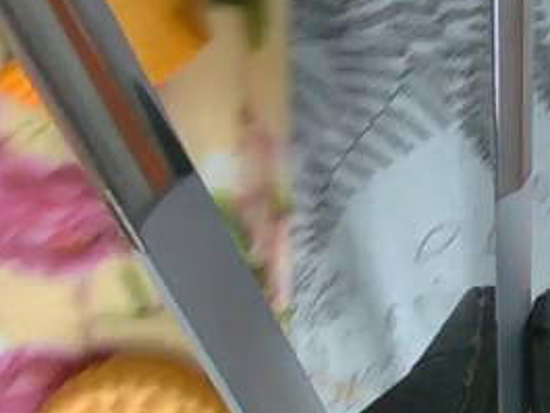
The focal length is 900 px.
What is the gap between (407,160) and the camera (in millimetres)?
195

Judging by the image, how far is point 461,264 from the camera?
0.20 metres

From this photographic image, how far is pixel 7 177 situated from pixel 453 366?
0.402ft

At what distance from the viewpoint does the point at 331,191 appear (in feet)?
0.66

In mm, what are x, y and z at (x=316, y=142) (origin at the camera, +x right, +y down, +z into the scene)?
(9, -14, 195)

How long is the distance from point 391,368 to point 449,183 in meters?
0.05

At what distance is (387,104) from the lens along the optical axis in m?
0.19

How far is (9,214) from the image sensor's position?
204 millimetres

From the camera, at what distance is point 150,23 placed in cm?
16.9

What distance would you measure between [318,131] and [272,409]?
6.0 cm

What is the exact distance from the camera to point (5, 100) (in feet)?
0.63

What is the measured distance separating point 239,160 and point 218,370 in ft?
0.16

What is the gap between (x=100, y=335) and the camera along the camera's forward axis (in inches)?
8.50

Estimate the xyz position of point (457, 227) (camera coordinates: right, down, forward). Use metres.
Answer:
(0.041, 0.005, 0.201)

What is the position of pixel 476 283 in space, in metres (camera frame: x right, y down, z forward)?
(0.046, 0.018, 0.206)

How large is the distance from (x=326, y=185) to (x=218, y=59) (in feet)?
0.12

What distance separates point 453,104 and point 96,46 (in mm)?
84

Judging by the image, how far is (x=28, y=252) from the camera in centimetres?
20.8
